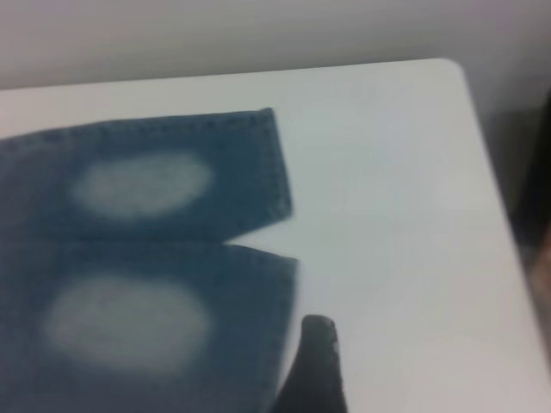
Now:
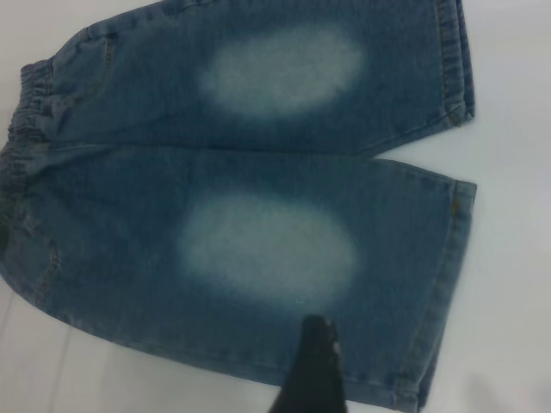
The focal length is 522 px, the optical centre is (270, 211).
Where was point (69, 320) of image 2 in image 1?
out of view
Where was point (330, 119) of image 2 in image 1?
[185, 217]
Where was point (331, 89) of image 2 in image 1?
[186, 196]
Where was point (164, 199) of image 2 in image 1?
[29, 287]
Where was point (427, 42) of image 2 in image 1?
[257, 164]
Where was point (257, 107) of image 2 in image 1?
[123, 210]
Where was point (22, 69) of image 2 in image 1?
out of view
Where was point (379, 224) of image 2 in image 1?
[226, 294]
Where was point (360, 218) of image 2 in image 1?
[211, 290]
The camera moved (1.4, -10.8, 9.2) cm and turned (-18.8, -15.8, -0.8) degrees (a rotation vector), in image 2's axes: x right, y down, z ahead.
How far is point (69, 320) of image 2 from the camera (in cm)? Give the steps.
Same point in image 1: out of view, so can't triangulate
Depth ≈ 54.3 cm
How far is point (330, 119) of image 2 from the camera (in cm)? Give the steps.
Same point in image 1: (185, 217)
Lens distortion: small
Corrected for the turn = (185, 217) rotated by (18.8, 15.8, 0.8) degrees = (332, 39)
Parallax in y = 39 - 119 = -80 px
Pixels from centre = 39 - 211 = -172 px
Depth = (focal length × move down - pixels from centre × move ahead) / parallax = (522 × (-10.8) - (-172) × 9.2) / (-80) = (-5637.6 - (-1582.4)) / (-80) = -4055.2 / (-80) = 50.7 cm
